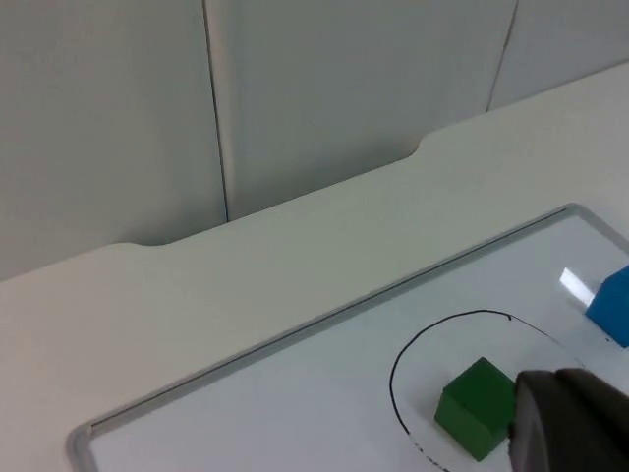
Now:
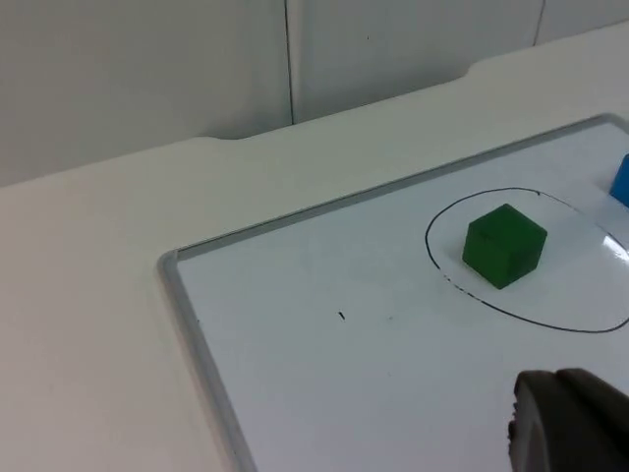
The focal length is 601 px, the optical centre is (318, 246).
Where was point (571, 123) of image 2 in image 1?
[535, 217]
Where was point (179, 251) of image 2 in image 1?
[93, 425]
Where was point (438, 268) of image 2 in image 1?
[408, 433]
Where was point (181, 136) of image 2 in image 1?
[94, 244]
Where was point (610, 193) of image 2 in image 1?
[587, 314]
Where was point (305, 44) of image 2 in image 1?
[239, 136]
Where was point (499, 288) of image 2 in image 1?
[478, 460]
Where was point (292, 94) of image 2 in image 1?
[226, 187]
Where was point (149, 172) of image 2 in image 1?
[56, 300]
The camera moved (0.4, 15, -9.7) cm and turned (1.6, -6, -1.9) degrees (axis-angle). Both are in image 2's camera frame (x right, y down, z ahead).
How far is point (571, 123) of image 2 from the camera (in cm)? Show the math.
Match in image 1: (535, 217)
Lens distortion: small
With the camera's turn undone = (535, 217) rotated by (-1.6, 6, 1.9) degrees = (610, 241)
Parallax in y = 241 - 123 = 118 px
Pixels from centre = 241 - 246 = -5 px
Depth = (focal length * move down - pixels from centre * move ahead) / parallax = (601 * 15 - (-5) * (-9.7)) / 118 = (9015 - 48.5) / 118 = 8966.5 / 118 = 76.0 cm
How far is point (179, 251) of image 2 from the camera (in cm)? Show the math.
Match in image 1: (93, 425)
Lens distortion: small
With the camera's turn undone = (93, 425) rotated by (-1.6, 6, 1.9) degrees = (155, 431)
Parallax in y = 431 - 251 = 180 px
Pixels from centre = 431 - 246 = 185 px
Depth = (focal length * move down - pixels from centre * move ahead) / parallax = (601 * 15 - 185 * (-9.7)) / 180 = (9015 - (-1794.5)) / 180 = 10809.5 / 180 = 60.1 cm
